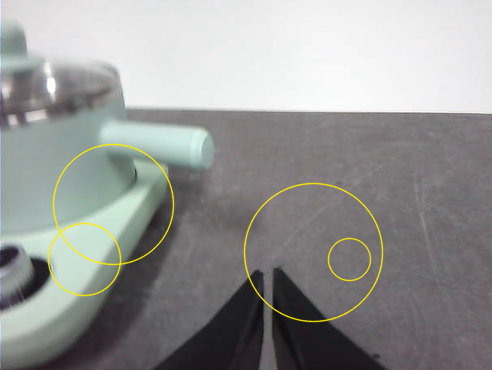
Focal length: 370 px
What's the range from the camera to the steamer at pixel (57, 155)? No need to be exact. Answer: Around 26 cm.
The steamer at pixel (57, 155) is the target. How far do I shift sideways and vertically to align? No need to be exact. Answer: Left 15 cm; up 0 cm.
